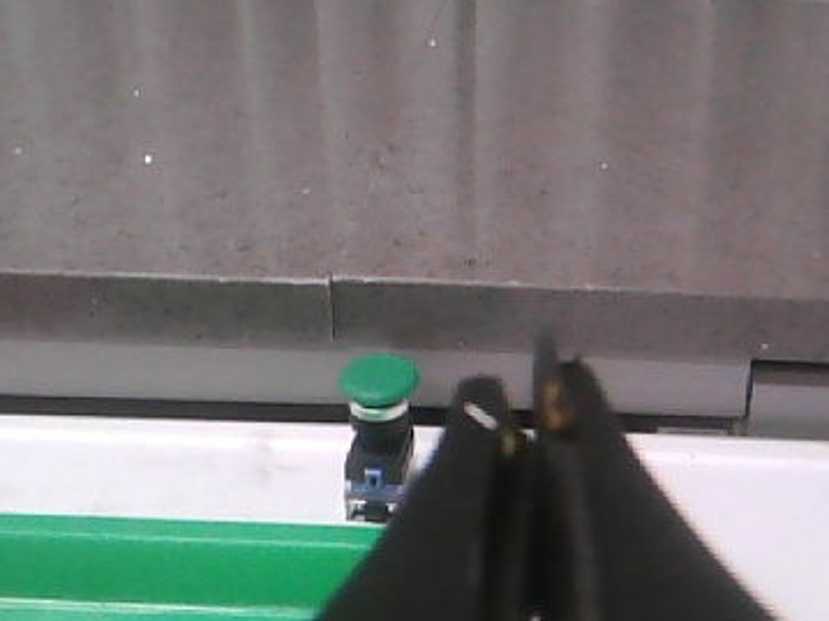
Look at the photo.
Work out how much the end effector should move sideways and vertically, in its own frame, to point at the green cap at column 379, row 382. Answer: Move the gripper 2.6 inches to the left and 8.7 inches down.
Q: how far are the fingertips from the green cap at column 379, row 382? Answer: That's about 17.1 inches.
